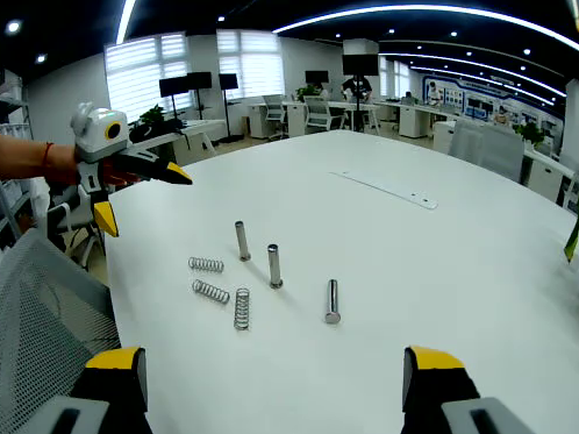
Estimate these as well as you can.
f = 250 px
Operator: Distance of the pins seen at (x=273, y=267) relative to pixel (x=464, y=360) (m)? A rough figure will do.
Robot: It's about 0.25 m.
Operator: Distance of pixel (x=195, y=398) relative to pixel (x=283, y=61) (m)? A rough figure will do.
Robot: It's about 6.21 m.
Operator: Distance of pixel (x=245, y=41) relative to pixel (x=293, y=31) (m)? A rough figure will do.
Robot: It's about 1.28 m.
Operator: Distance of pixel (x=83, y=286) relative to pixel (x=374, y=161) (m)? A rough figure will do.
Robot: It's about 0.83 m.
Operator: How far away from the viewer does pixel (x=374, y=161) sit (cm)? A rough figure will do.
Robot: It's about 77 cm away.
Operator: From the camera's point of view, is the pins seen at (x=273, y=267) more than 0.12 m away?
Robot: Yes.
